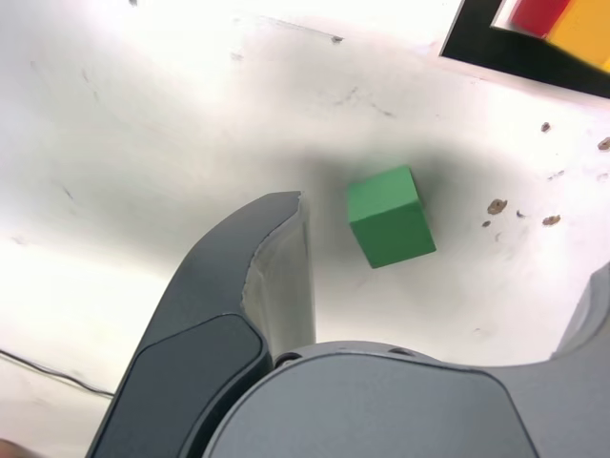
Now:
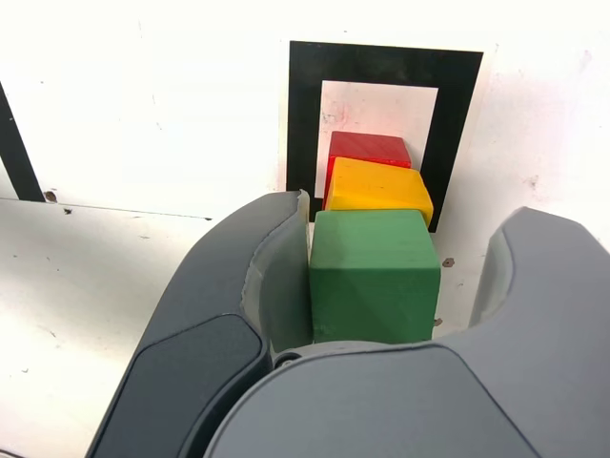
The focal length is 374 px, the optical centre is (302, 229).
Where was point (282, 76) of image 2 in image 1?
out of view
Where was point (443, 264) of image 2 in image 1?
[600, 149]
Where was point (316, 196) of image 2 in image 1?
[498, 25]
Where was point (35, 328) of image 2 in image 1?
[44, 182]
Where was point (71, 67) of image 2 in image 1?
out of view
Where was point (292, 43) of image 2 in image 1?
out of view
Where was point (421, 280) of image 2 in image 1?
moved
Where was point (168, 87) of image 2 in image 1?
out of view
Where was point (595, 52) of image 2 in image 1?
out of view
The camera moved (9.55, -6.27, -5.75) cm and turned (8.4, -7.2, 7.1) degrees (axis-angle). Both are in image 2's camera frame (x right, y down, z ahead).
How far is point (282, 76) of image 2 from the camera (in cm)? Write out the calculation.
In image 1: out of view, so can't triangulate
Depth by eye ≈ 19.9 cm
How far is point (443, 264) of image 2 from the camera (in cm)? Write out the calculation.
In image 1: (600, 149)
Lens distortion: small
Corrected for the turn = (600, 149) rotated by (-8.4, 7.2, -7.1) degrees = (664, 157)
Shift in x = 664 - 443 = 221 px
Pixels from centre = 664 - 302 = 362 px
Depth = (focal length × move right - pixels from centre × move ahead) / shift = (374 × 9.55 - 362 × (-5.75)) / 221 = (3571.7 - (-2081.5)) / 221 = 5653.2 / 221 = 25.6 cm
